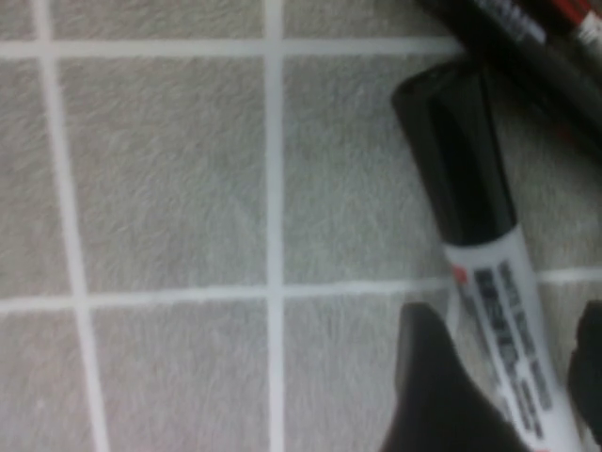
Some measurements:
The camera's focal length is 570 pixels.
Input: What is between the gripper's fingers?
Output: A white marker with a black cap.
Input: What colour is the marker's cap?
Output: The marker's cap is black.
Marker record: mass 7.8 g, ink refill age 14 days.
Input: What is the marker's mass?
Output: 7.8 g
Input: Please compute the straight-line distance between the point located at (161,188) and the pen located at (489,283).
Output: 6.9cm
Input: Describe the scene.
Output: A marker with a white body and a dark cap lies on a grey tiled surface with pale grid lines. Dark gripper fingers reach in from the bottom right, on either side of the marker. Other dark objects, one with some red on it, are partly visible in the top right corner.
